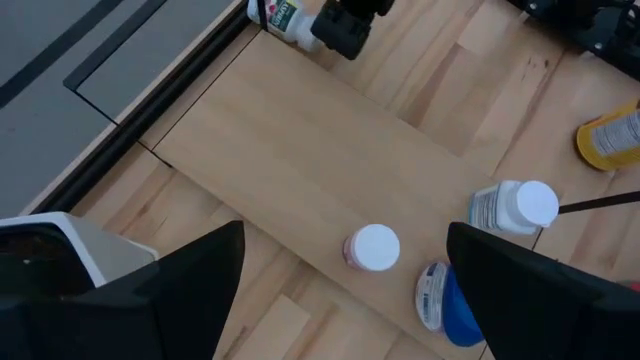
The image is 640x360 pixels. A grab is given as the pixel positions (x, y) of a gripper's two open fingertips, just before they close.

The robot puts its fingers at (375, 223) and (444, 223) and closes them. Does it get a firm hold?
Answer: No

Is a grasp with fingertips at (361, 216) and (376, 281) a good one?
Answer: Yes

